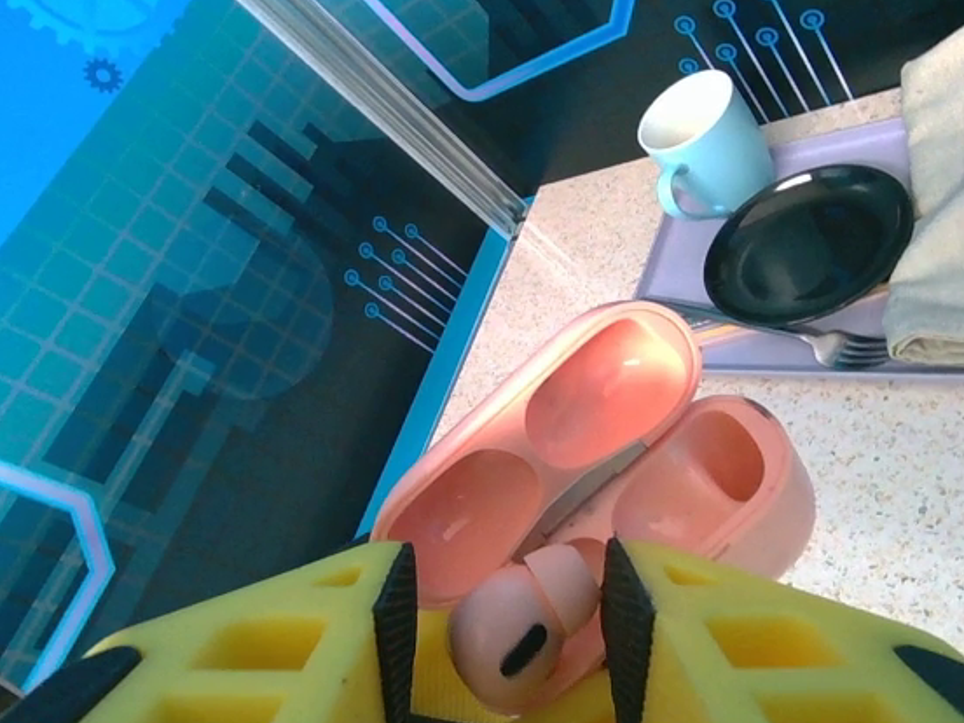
> Can you tell me which way the gripper should slide sideways to avoid the open pink case located at x=615, y=367?
left
> in the photo, does the open pink case located at x=615, y=367 have to go down or up to get to the earbud located at x=519, y=641?
down
